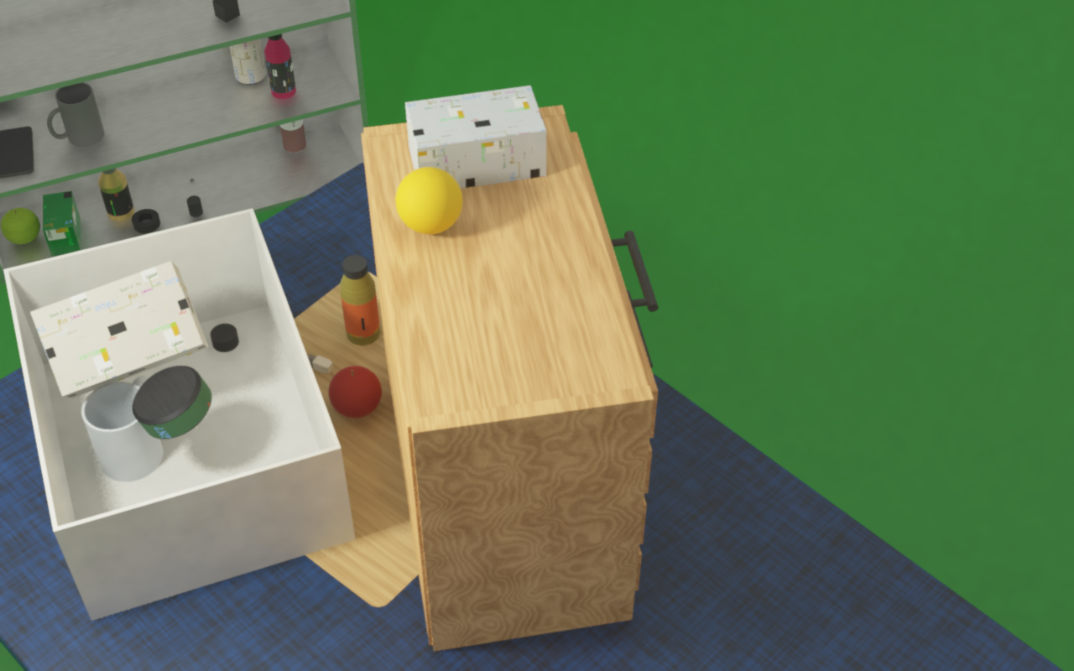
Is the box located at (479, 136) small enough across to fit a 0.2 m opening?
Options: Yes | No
Yes
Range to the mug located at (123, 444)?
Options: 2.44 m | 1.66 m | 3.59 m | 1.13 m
1.66 m
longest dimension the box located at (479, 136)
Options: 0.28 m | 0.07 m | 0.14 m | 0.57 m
0.14 m
